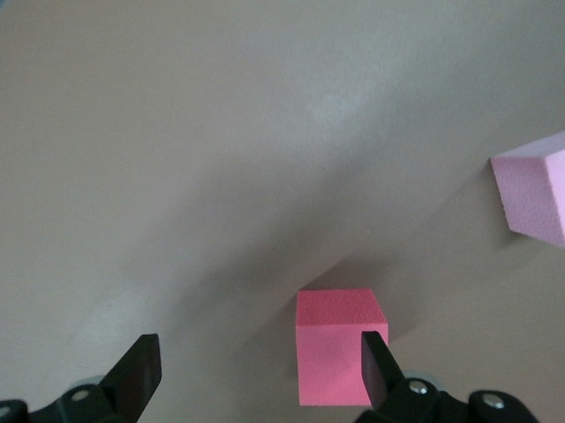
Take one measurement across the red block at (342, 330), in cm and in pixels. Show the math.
Actual size ≈ 8.2 cm
Edge pixels: (342, 289), (342, 405)
Size in pixels = 405 - 289 = 116 px
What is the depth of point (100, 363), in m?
0.30
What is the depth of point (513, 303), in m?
0.27
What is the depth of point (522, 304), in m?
0.27
